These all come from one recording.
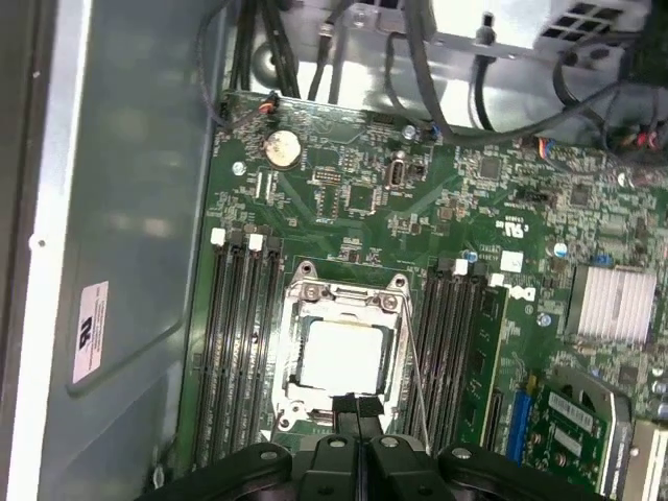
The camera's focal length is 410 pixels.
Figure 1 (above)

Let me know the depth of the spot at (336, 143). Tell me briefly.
Roughly 24.3cm.
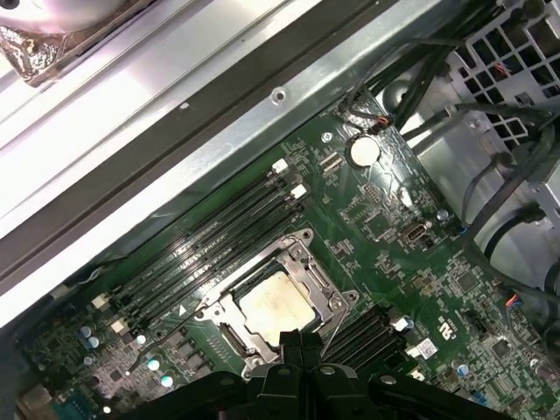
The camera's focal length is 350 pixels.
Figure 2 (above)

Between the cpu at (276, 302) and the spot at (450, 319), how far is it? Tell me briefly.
Approximately 13.3cm.
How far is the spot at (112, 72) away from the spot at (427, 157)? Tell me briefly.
Close to 24.9cm.
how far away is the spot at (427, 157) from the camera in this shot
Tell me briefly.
Approximately 26.5cm.
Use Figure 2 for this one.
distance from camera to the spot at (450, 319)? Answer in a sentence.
I'd estimate 25.8cm.
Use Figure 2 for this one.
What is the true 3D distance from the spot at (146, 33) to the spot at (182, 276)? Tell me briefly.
Around 18.6cm.
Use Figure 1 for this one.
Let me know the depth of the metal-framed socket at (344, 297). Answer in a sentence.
That's 24.3cm.
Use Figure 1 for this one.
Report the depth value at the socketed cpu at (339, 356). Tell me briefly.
Approximately 24.3cm.
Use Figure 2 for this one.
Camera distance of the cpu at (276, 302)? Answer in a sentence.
Its depth is about 24.3cm.
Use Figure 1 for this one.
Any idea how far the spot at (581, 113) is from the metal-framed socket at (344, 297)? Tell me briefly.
Close to 18.0cm.
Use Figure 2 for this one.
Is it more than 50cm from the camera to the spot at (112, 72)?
no
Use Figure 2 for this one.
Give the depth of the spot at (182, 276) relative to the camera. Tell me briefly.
Maybe 24.5cm.
